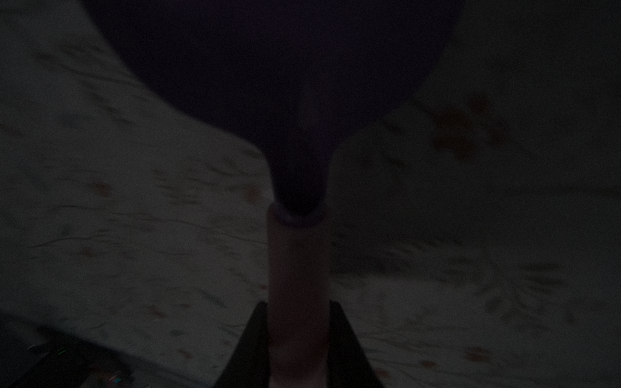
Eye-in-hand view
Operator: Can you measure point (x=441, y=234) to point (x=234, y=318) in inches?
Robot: 5.8
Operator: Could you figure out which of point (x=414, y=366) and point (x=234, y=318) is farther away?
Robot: point (x=234, y=318)
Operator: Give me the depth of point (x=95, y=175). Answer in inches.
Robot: 5.0
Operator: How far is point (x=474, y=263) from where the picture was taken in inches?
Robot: 3.3
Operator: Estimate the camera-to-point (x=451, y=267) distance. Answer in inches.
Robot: 3.5
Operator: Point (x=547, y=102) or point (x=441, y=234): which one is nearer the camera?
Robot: point (x=547, y=102)
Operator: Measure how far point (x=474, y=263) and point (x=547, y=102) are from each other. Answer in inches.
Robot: 2.2
